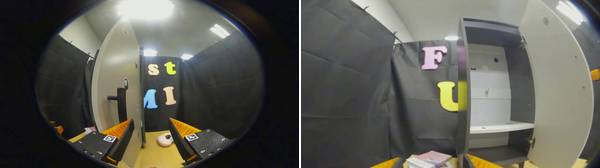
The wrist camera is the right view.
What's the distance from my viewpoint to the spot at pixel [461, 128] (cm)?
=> 54.1 cm.
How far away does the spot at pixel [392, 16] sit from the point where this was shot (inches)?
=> 66.3 in.
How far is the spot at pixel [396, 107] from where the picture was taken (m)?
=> 0.971 m.
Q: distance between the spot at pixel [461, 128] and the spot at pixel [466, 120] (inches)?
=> 5.0 in.
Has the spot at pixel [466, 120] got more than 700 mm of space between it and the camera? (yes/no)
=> No.
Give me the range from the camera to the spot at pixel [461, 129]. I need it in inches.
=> 21.8 in.
